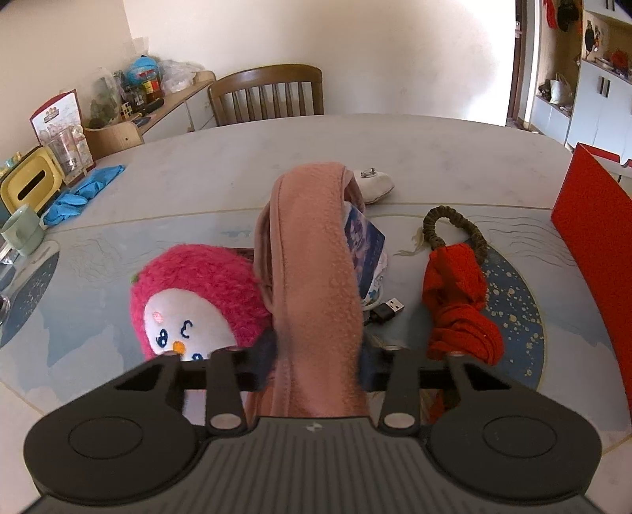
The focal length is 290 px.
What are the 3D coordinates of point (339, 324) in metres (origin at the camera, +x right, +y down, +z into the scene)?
(0.011, 0.025, 0.121)

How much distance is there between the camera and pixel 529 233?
0.268 meters

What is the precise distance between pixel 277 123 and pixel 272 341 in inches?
20.39

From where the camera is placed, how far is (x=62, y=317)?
0.846 ft

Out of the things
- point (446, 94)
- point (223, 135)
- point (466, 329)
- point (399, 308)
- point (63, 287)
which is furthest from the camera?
point (446, 94)

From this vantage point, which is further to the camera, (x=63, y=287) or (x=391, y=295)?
(x=63, y=287)

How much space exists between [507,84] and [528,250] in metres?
1.193

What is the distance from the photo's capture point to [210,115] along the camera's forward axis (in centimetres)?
101.9

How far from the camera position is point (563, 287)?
0.214 meters

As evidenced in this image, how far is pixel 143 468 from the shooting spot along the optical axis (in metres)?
0.039

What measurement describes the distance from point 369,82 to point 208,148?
2.803 feet

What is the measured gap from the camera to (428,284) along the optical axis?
0.211 metres

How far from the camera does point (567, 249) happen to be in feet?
0.802

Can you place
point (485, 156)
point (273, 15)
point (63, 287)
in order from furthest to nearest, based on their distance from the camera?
1. point (273, 15)
2. point (485, 156)
3. point (63, 287)

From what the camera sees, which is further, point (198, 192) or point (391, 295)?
point (198, 192)

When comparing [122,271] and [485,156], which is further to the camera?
[485,156]

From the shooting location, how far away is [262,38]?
0.908 m

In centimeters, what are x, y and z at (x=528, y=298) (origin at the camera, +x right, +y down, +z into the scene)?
(19.4, 3.1, 21.5)

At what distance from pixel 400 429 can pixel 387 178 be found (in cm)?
30.0

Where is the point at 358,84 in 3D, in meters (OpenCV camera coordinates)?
(0.183, -0.730, 1.037)

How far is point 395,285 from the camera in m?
0.245

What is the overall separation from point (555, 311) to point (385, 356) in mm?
220

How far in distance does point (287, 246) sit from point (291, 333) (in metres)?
0.042
